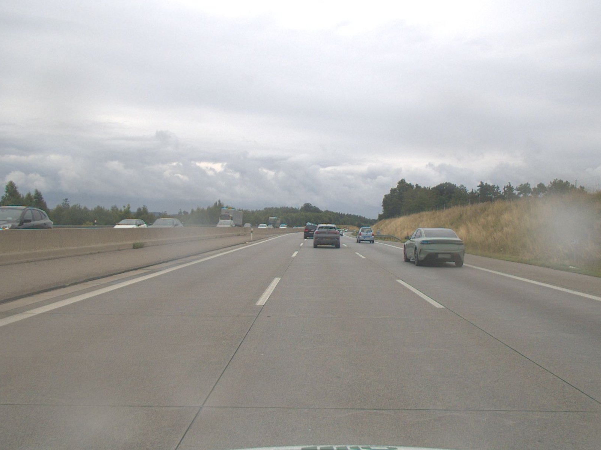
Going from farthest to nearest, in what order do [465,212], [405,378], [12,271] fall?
1. [465,212]
2. [12,271]
3. [405,378]

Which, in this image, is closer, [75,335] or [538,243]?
[75,335]

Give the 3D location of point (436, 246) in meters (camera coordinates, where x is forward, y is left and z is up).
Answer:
(22.09, -4.98, -0.77)

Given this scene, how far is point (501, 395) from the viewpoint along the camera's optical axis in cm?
550

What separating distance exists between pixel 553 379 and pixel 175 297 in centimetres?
841

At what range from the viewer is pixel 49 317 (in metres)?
9.92

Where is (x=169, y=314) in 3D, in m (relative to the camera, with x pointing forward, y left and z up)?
(10.39, 2.23, -1.44)

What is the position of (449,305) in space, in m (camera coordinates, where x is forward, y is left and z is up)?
(11.77, -2.91, -1.49)

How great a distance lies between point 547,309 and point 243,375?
7147 mm

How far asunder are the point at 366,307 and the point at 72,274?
903 centimetres

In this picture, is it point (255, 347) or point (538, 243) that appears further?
point (538, 243)

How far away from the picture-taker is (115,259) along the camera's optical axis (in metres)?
21.9

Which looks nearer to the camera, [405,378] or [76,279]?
[405,378]

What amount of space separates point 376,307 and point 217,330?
12.0ft

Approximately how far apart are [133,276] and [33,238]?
10.5 ft

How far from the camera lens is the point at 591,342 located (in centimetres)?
802

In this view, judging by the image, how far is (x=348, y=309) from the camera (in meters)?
11.1

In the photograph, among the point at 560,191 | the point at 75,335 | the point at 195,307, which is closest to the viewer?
the point at 75,335

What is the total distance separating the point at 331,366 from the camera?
6.53m

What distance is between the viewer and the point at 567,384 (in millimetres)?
5831

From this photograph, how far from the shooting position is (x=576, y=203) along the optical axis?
38227 millimetres

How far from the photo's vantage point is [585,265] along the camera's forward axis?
74.7 feet

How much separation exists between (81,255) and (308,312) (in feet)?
43.3
